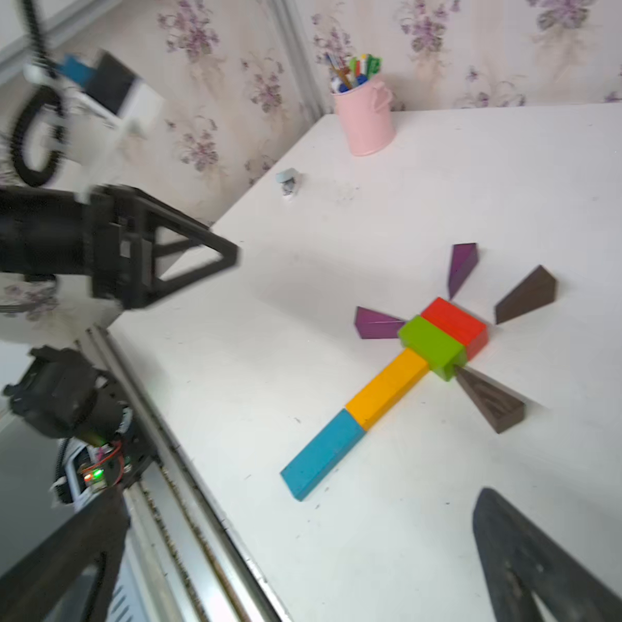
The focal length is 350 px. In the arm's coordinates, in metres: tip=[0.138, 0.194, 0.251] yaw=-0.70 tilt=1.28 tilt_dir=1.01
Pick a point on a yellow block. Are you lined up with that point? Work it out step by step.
Yellow block: at (404, 372)
Going straight down, the gripper lands at: (439, 618)
Gap right in the picture ≈ 0.018 m (as if seen from straight overhead; perspective puts the point's pixel left of the landing spot)
Gap up in the picture ≈ 0.182 m
Picture right, in the arm's axes = (cos(yaw), sin(yaw)) = (cos(-0.70), sin(-0.70)) = (0.765, -0.644)
Picture up, in the arm's axes = (-sin(yaw), cos(yaw)) = (0.644, 0.765)
Move = gap right * picture right + gap up * picture up = 0.018 * (0.765, -0.644) + 0.182 * (0.644, 0.765) = (0.131, 0.128) m
New position = tip + move = (0.138, 0.194) + (0.131, 0.128) = (0.269, 0.322) m
Distance to move = sqrt(0.131^2 + 0.128^2) = 0.183 m
Lined up (within 0.02 m)? 0.183 >= 0.02, so no
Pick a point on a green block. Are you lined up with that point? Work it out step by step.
Green block: at (421, 335)
Going straight down, the gripper lands at: (439, 618)
Gap right in the picture ≈ 0.045 m (as if seen from straight overhead; perspective puts the point's pixel left of the landing spot)
Gap up in the picture ≈ 0.207 m
Picture right, in the arm's axes = (cos(yaw), sin(yaw)) = (cos(-0.70), sin(-0.70)) = (0.765, -0.644)
Picture up, in the arm's axes = (-sin(yaw), cos(yaw)) = (0.644, 0.765)
Move = gap right * picture right + gap up * picture up = 0.045 * (0.765, -0.644) + 0.207 * (0.644, 0.765) = (0.168, 0.129) m
New position = tip + move = (0.138, 0.194) + (0.168, 0.129) = (0.306, 0.323) m
Distance to move = sqrt(0.168^2 + 0.129^2) = 0.212 m
Lined up (within 0.02 m)? 0.212 >= 0.02, so no
